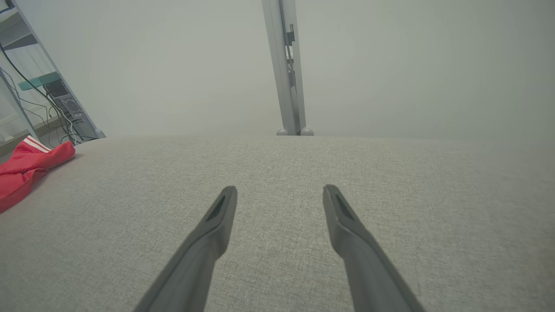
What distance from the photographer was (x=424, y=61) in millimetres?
437

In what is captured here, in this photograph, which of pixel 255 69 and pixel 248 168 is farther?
pixel 255 69

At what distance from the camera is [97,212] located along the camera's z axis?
25.0 cm

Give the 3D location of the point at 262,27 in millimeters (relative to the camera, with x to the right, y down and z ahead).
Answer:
(-33, -356, 510)

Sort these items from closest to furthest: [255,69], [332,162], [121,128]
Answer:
[332,162] → [255,69] → [121,128]

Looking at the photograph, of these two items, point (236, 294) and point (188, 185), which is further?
point (188, 185)

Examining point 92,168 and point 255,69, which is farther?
point 255,69

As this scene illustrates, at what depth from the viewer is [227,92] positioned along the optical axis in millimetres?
653

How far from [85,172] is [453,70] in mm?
728

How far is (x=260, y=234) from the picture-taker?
186 mm

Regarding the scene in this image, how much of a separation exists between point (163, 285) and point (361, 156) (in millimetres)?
259

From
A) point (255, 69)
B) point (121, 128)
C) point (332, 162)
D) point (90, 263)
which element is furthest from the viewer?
point (121, 128)

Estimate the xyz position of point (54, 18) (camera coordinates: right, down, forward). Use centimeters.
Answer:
(-77.8, -55.1, 69.2)

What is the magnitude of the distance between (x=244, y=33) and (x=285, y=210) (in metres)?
0.52

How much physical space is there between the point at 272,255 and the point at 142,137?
45.0cm

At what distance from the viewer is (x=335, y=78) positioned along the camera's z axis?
530 millimetres

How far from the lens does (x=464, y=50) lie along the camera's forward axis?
40.0 centimetres

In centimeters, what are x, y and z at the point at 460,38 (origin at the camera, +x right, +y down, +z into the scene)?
(35.8, -26.4, 39.1)

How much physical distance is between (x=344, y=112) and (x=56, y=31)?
1.06m

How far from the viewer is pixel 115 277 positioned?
176 mm

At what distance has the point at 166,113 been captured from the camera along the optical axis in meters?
0.80

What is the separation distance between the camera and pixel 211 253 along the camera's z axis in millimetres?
76

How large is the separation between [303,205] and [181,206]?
0.13 metres
